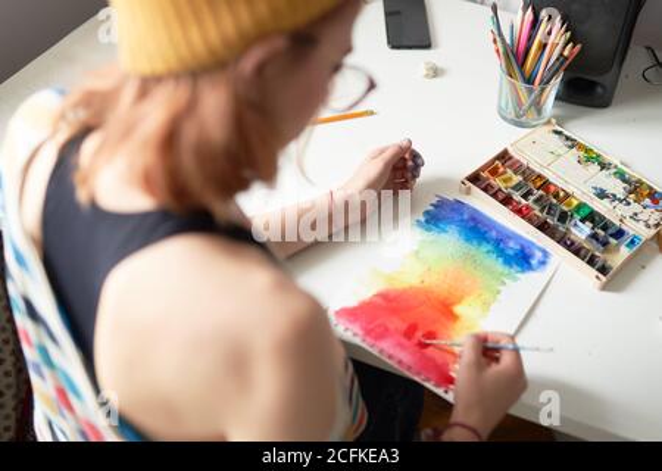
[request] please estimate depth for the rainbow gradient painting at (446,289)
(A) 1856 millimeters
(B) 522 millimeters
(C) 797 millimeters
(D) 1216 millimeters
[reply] D
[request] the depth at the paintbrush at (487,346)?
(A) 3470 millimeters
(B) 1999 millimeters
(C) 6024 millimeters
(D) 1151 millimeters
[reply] D
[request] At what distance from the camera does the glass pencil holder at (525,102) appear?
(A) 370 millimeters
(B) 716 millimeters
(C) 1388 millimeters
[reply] C
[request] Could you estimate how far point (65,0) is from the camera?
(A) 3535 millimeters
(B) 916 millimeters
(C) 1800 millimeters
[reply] C
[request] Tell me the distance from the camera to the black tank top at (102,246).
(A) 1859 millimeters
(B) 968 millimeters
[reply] B
